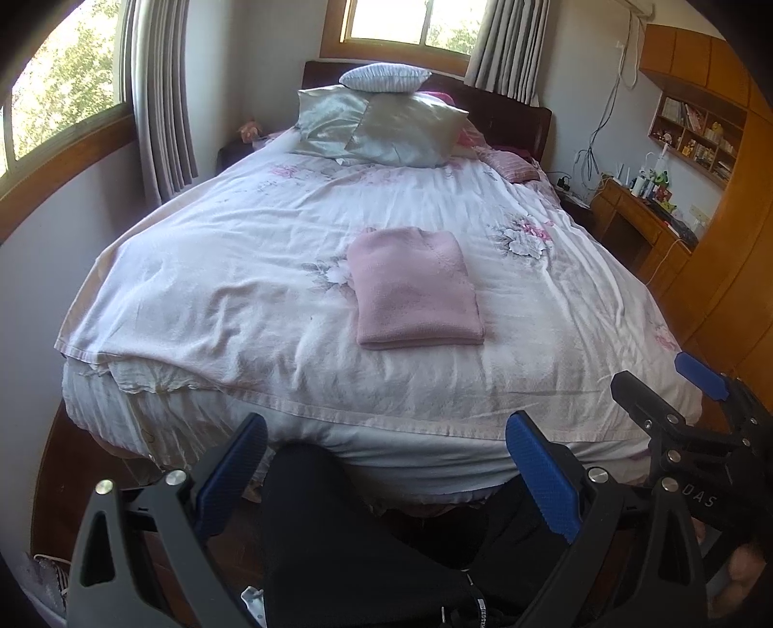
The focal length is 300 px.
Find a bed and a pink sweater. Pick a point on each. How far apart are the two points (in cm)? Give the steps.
Bed: at (241, 300), depth ≈ 45.4 cm
Pink sweater: at (415, 289), depth ≈ 48.4 cm
Offset across the image ≈ 29.2 cm
Depth offset = 48.4 - 45.4 = 3.0 cm
Total distance = sqrt(offset across the image^2 + depth offset^2) = sqrt(29.2^2 + 3.0^2) = 29.4 cm
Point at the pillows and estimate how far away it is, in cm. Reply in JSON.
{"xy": [381, 123], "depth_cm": 100.8}
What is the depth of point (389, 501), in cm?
51.1
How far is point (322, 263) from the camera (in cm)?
57.0
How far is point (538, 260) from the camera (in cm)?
70.8
